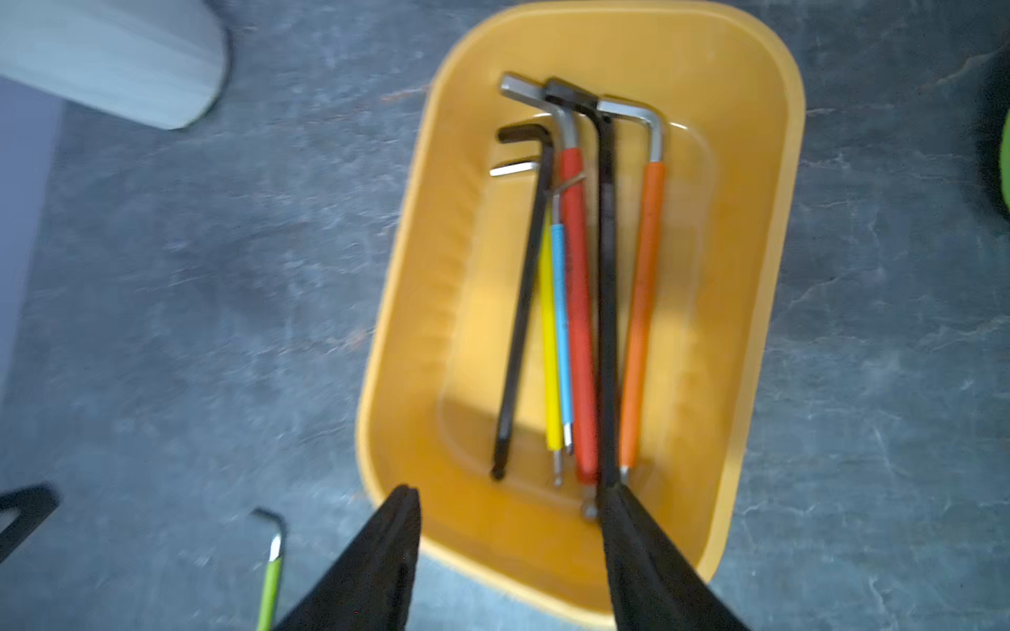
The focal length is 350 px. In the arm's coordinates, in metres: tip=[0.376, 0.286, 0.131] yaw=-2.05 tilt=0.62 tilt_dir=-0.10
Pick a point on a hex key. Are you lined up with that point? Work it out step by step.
Hex key: pixel (527, 132)
Going straight down, the gripper lands at: (557, 427)
Error right in the picture ≈ -0.014 m
Error up in the picture ≈ 0.161 m
Picture right, in the arm's axes = (cos(yaw), sin(yaw)) = (cos(-2.05), sin(-2.05)) = (-0.461, -0.887)
Picture up, in the arm's axes = (-sin(yaw), cos(yaw)) = (0.887, -0.461)
Move = error right × picture right + error up × picture up = -0.014 × (-0.461, -0.887) + 0.161 × (0.887, -0.461) = (0.149, -0.062) m
New position = tip + move = (0.376, 0.286) + (0.149, -0.062) = (0.525, 0.224) m
Length of the move = √(0.149² + (-0.062)²) = 0.161 m
Lined up (within 0.02 m)? 0.161 ≥ 0.02, so no
